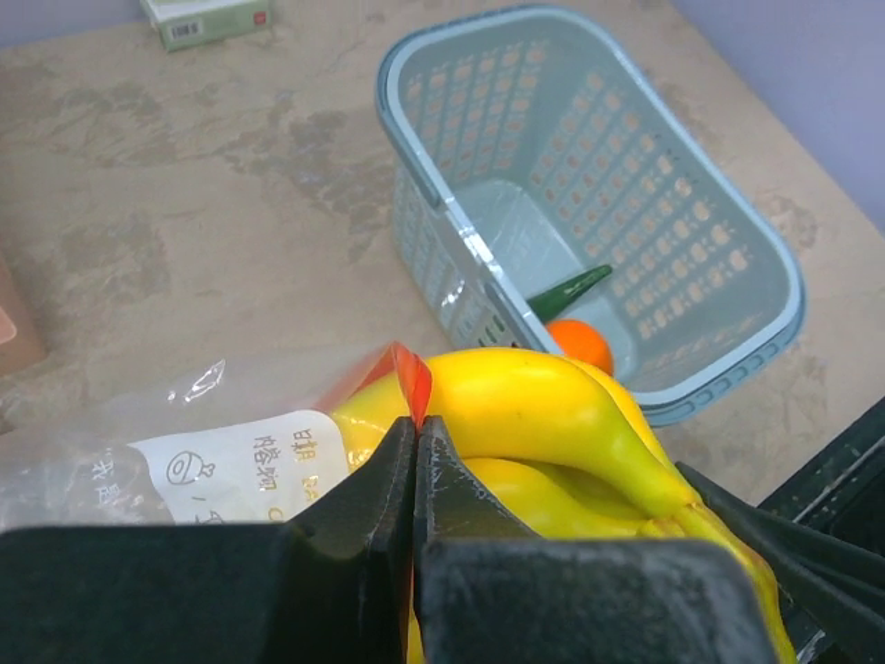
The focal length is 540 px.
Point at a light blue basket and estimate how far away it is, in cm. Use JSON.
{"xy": [548, 166], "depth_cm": 49.6}
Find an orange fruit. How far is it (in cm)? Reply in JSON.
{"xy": [575, 338], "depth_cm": 40.5}
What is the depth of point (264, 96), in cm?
52.5
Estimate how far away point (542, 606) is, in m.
0.03
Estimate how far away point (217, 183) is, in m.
0.48
